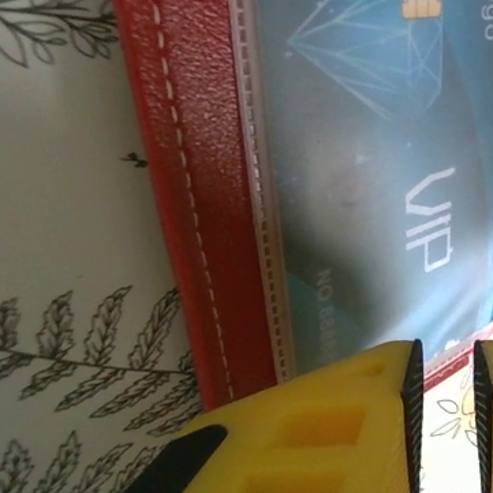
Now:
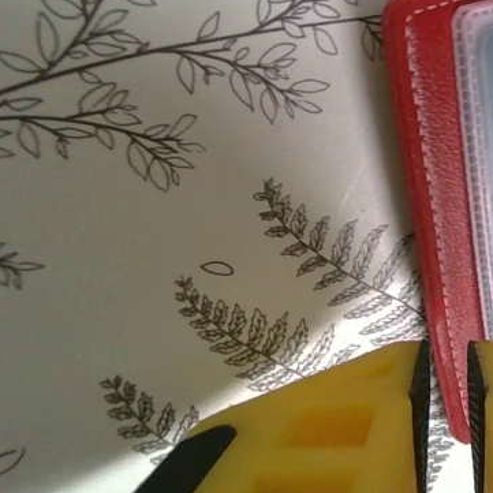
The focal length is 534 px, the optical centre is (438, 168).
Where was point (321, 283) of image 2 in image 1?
[32, 387]
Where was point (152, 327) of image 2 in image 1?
out of view
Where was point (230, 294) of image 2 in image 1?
out of view
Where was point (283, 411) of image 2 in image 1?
on the gripper
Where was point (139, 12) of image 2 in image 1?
out of view
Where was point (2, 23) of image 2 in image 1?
out of view
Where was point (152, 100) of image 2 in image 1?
out of view
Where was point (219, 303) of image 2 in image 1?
out of view
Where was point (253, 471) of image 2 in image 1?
on the gripper
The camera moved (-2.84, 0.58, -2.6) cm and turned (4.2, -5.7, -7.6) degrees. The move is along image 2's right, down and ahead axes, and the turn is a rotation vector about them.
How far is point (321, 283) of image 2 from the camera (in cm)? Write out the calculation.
Same point in image 1: (32, 387)
Lens distortion: too large to triangulate
Estimated depth ≈ 9.8 cm
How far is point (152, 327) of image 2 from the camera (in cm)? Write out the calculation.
Same point in image 1: out of view, so can't triangulate
Estimated depth ≈ 8.2 cm
